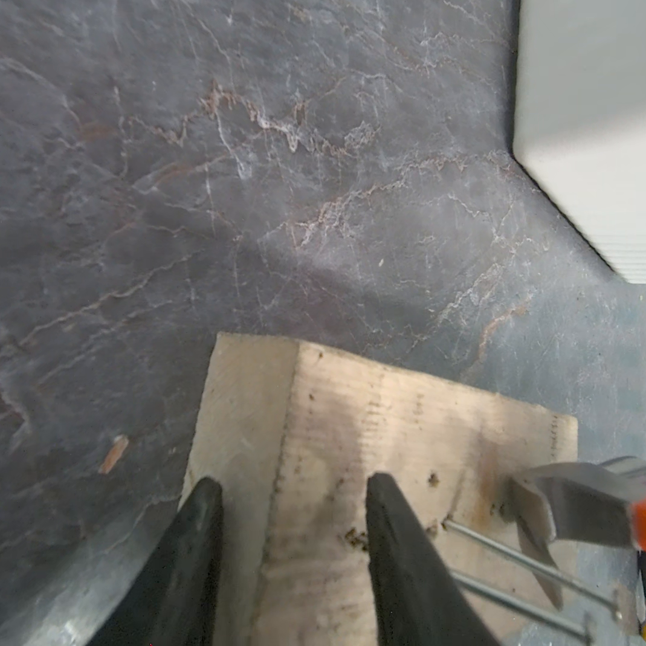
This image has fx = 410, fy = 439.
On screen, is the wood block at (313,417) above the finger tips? Yes.
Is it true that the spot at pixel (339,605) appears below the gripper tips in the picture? Yes.
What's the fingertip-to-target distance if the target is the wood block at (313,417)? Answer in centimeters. 2.0 cm.
